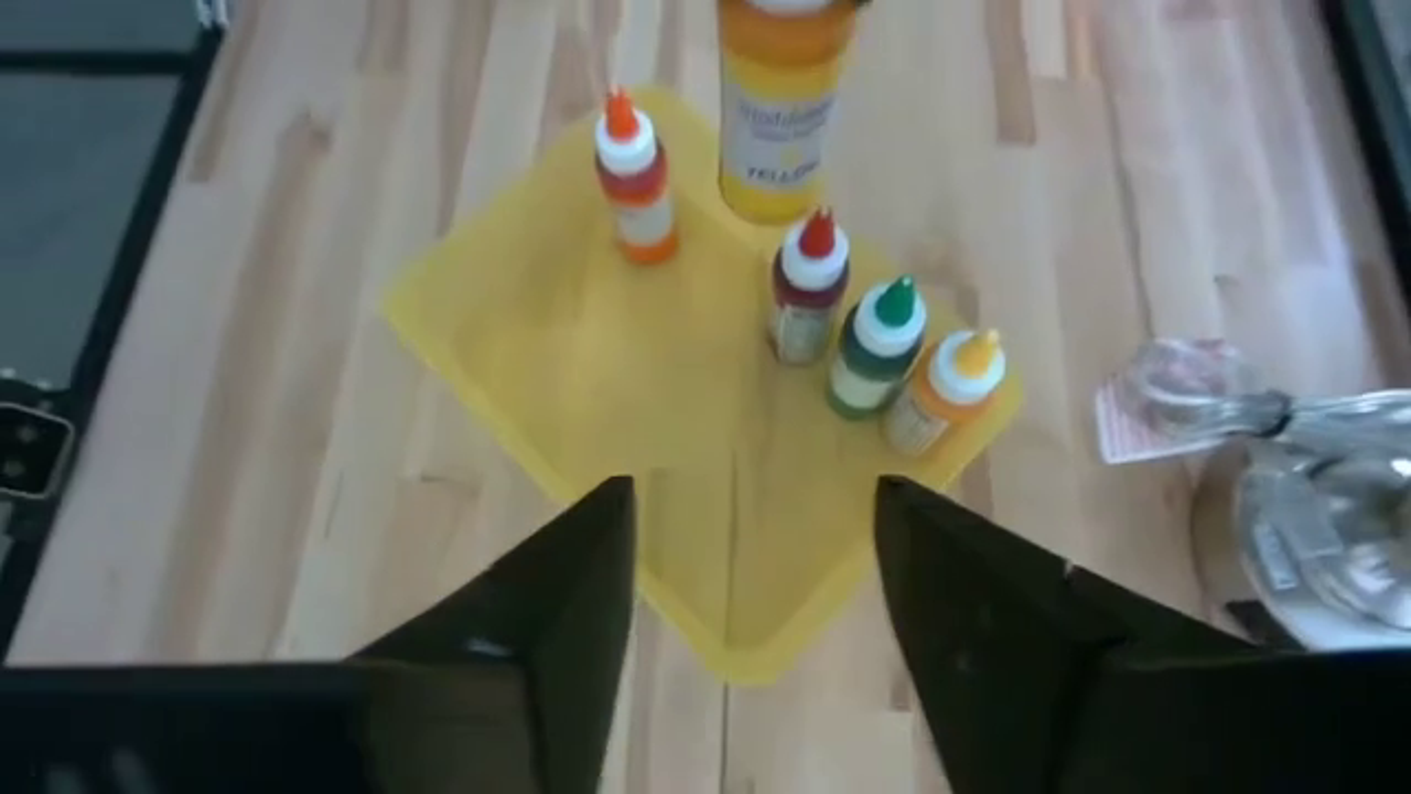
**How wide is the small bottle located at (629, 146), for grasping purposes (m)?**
0.032 m wide.

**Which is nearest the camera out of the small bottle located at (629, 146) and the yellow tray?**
The small bottle is closer to the camera.

